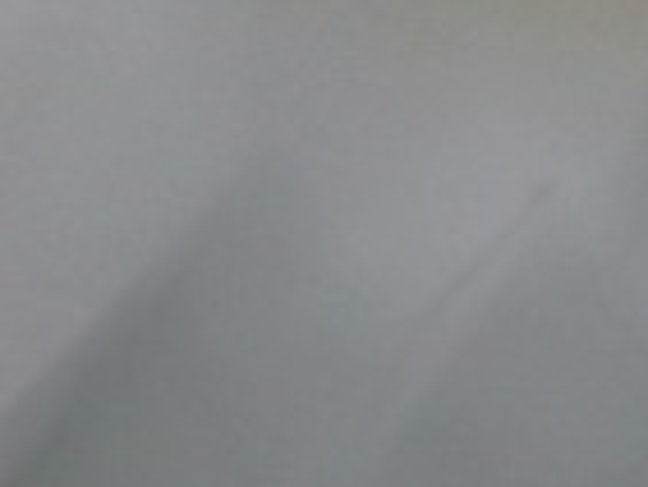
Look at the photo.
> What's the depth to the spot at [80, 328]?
The spot at [80, 328] sits about 125 millimetres away.
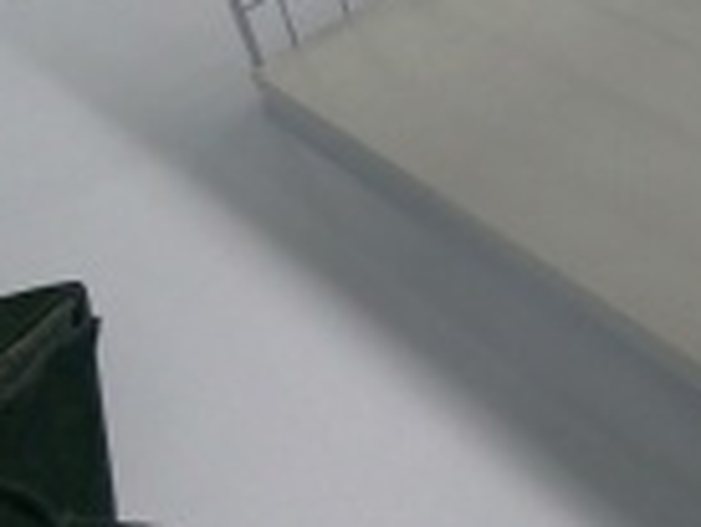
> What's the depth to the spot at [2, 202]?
The spot at [2, 202] sits about 418 millimetres away.
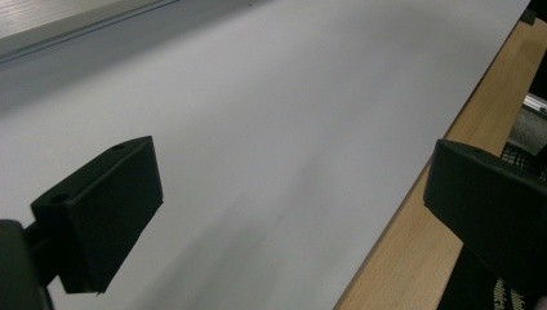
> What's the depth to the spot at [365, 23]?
The spot at [365, 23] sits about 280 millimetres away.
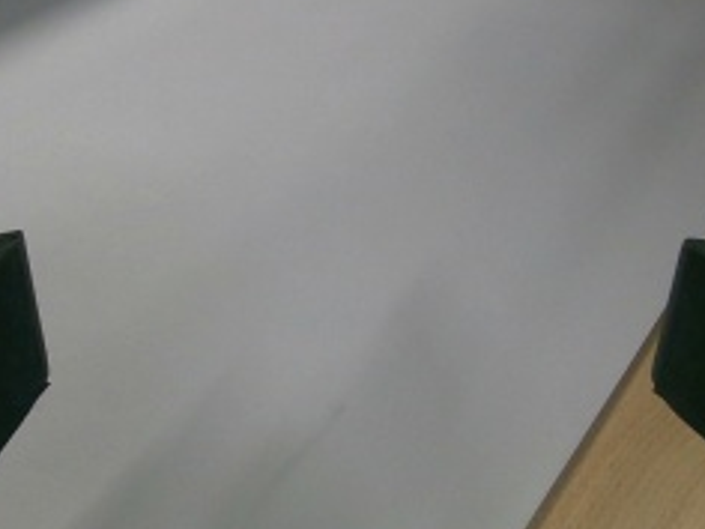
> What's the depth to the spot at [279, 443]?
The spot at [279, 443] sits about 136 millimetres away.
